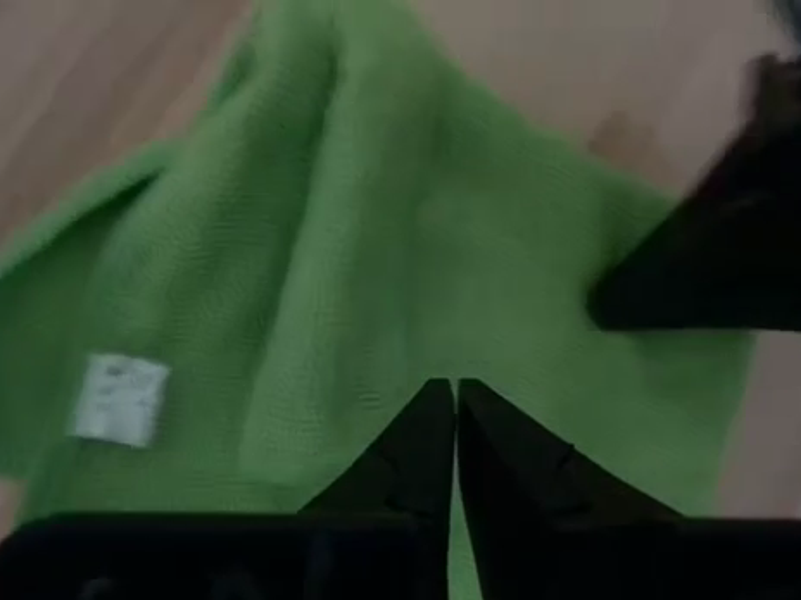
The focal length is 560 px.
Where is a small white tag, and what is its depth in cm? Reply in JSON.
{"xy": [125, 380], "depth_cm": 14.8}
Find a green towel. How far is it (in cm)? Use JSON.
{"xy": [347, 249], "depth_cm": 15.2}
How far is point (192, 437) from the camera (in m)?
0.15
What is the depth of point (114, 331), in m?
0.15
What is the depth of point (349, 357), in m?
0.16
